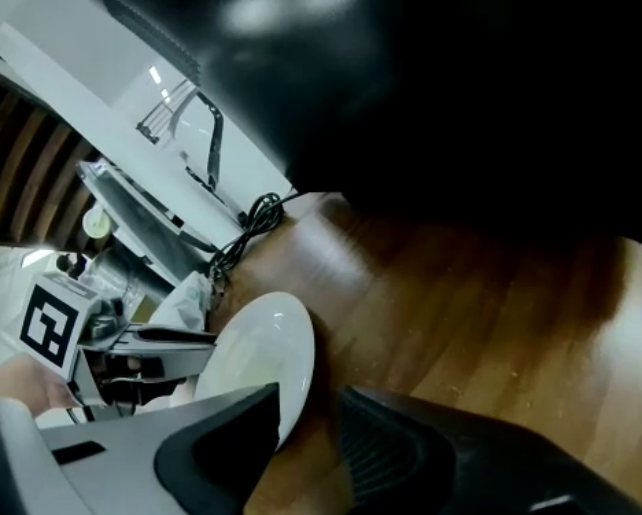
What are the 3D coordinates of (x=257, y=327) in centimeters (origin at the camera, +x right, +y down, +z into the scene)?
(-6.2, 6.7, 18.7)

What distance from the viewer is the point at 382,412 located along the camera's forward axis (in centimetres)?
7.1

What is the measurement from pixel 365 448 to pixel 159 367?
181 millimetres

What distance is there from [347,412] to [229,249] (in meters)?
0.380

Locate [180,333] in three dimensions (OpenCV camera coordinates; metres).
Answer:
(-0.159, 0.082, 0.194)

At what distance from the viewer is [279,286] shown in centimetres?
23.1

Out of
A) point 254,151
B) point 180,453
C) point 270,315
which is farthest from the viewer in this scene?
point 254,151

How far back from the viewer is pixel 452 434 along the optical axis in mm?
49

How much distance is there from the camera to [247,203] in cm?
162.9

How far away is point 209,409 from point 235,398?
0.049 ft

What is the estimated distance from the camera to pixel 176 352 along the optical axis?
0.152 m

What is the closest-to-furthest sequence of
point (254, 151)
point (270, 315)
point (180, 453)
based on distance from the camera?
point (180, 453) < point (270, 315) < point (254, 151)

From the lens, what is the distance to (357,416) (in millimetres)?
84

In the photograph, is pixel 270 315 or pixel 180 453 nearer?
pixel 180 453

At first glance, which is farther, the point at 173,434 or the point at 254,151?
the point at 254,151

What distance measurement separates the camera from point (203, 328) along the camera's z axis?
0.912 feet

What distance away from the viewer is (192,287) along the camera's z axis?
1.067 feet

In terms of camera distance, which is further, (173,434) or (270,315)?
(270,315)

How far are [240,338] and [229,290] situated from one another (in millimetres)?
151

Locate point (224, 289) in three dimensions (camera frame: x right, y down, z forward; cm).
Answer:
(-17.0, 5.3, 33.7)

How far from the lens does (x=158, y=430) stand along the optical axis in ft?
0.133

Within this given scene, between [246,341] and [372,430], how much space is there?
0.152 metres

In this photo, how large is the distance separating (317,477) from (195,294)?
12.84 inches
